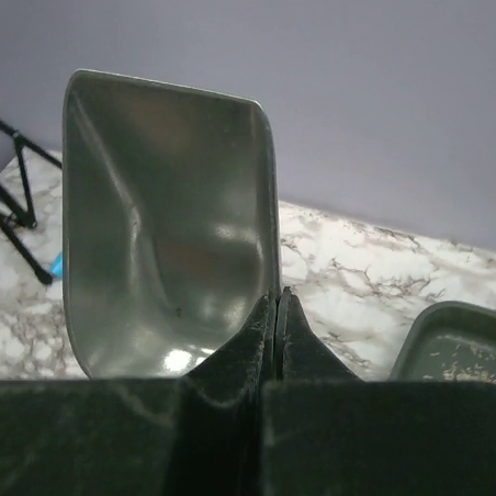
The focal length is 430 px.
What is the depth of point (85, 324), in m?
0.15
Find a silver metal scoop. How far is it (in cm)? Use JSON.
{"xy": [171, 260], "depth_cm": 16.5}
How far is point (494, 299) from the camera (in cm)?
62.5
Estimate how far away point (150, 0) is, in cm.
50.9
